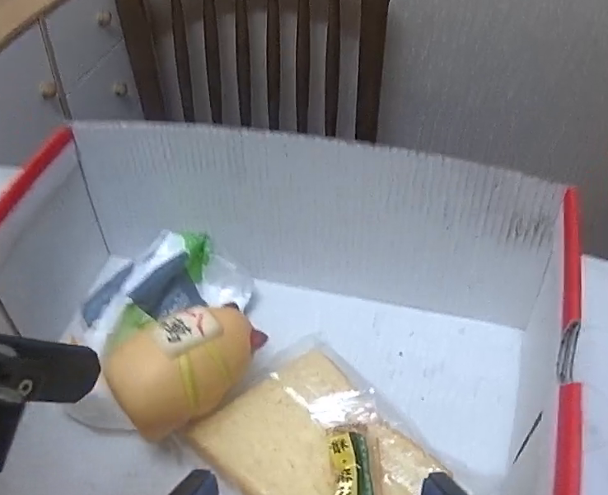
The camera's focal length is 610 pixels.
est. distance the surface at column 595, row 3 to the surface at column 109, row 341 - 0.93 m.
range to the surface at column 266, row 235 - 0.36 m.
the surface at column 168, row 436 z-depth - 0.30 m.
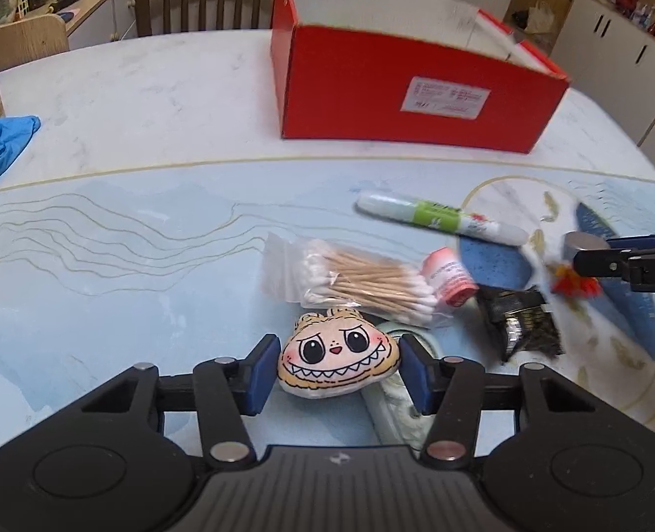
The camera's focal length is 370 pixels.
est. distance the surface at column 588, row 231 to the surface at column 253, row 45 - 0.47 m.
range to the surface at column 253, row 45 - 0.43 m.
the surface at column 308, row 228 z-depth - 0.26 m.
